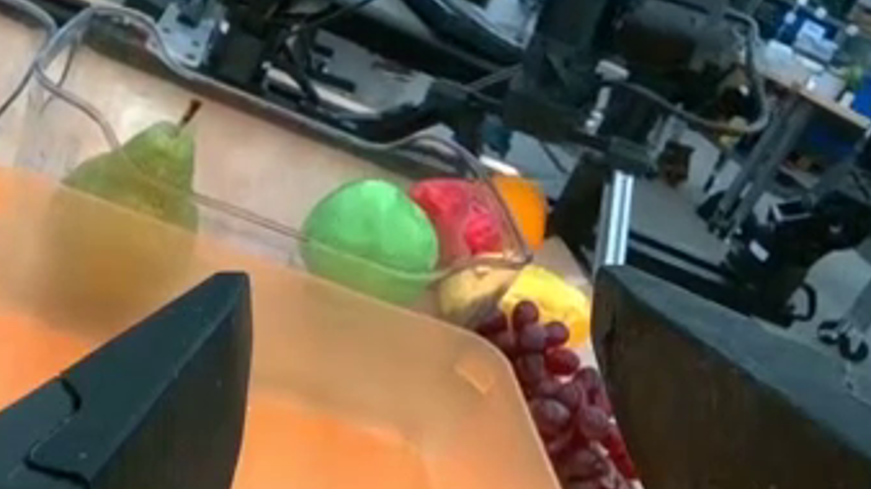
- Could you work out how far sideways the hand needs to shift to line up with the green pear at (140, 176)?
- Left by 4.0 inches
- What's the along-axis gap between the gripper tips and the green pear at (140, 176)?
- 9.8 inches
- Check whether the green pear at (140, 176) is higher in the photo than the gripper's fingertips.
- Yes
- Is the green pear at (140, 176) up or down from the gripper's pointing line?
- Down
